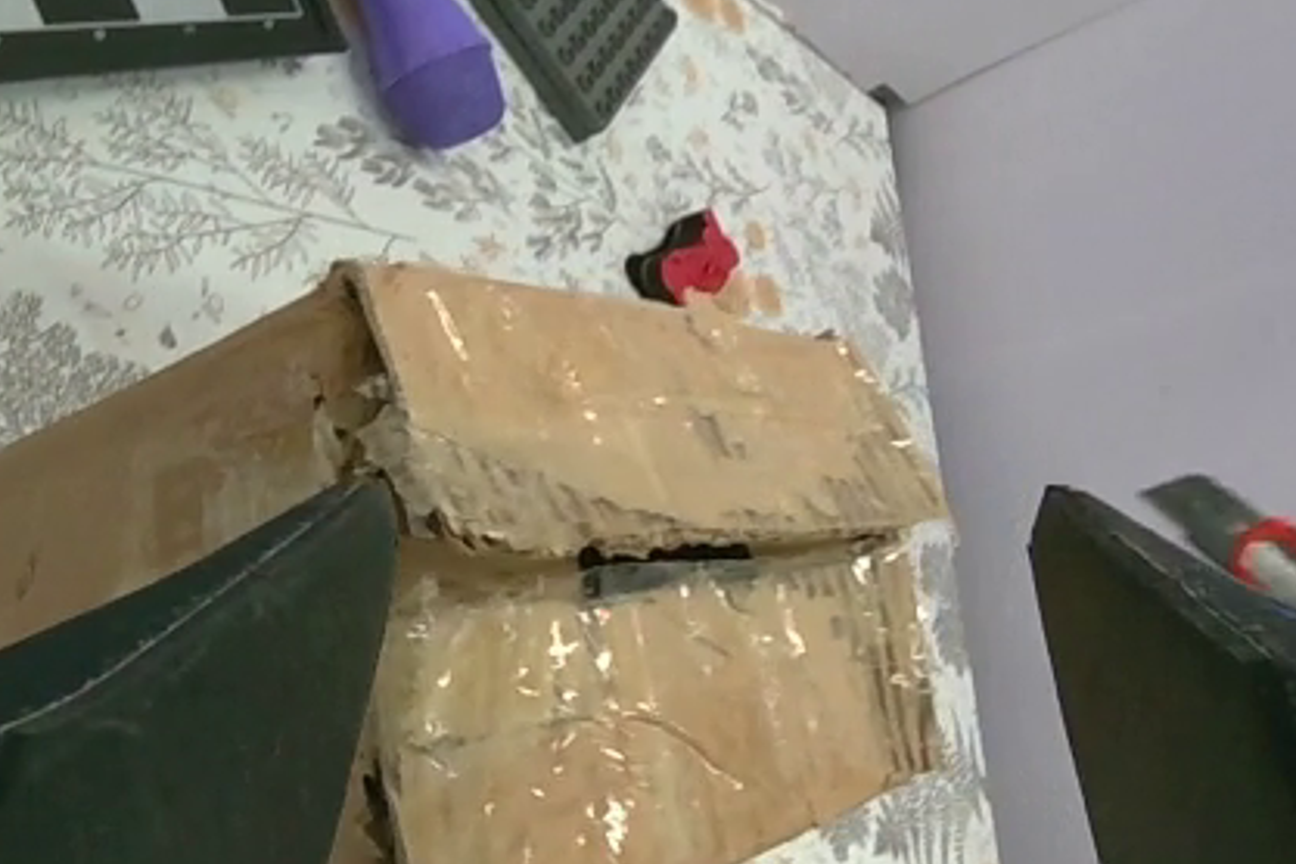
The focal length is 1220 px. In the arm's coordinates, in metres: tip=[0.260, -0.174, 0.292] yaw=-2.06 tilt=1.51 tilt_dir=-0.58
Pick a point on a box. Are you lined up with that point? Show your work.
Box: pixel (648, 672)
Going straight down, the gripper lands at: (423, 608)
Error right in the picture ≈ 0.050 m
Error up in the picture ≈ 0.004 m
Picture right, in the arm's axes = (cos(yaw), sin(yaw)) = (cos(-2.06), sin(-2.06)) = (-0.470, -0.883)
Picture up, in the arm's axes = (-sin(yaw), cos(yaw)) = (0.883, -0.470)
Move = error right · picture right + error up · picture up = 0.050 · (-0.470, -0.883) + 0.004 · (0.883, -0.470) = (-0.020, -0.046) m
Goal = tip + move = (0.260, -0.174) + (-0.020, -0.046) = (0.240, -0.220) m
Distance to move = √((-0.020)² + (-0.046)²) = 0.050 m
Lined up (within 0.02 m)? 0.050 ≥ 0.02, so no
